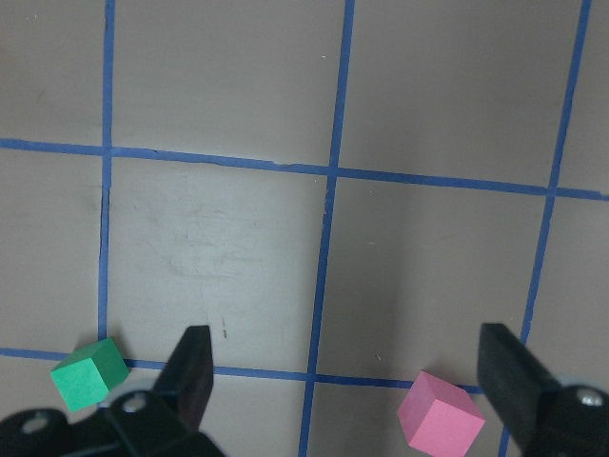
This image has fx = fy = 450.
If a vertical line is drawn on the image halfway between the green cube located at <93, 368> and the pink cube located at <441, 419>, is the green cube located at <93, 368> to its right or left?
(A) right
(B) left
B
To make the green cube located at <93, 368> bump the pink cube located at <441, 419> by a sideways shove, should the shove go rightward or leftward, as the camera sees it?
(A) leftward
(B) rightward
B
